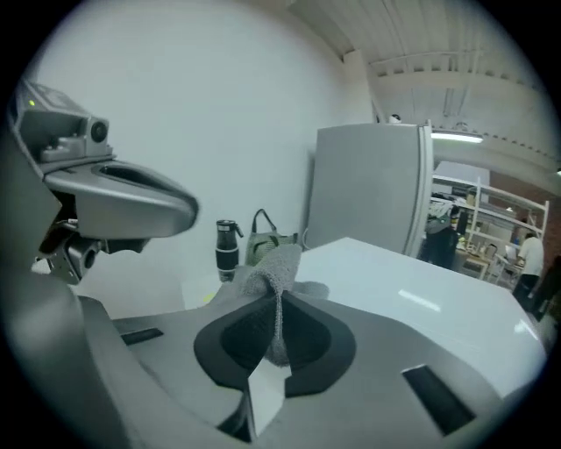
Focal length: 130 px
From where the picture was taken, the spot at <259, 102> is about 58 centimeters away.
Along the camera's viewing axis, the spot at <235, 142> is 58 centimeters out.
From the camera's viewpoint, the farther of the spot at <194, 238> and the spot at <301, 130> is the spot at <301, 130>.
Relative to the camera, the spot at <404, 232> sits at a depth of 48 centimeters.
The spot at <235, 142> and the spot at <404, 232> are 92 centimeters apart.
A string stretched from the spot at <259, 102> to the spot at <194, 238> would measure 79 centimeters.
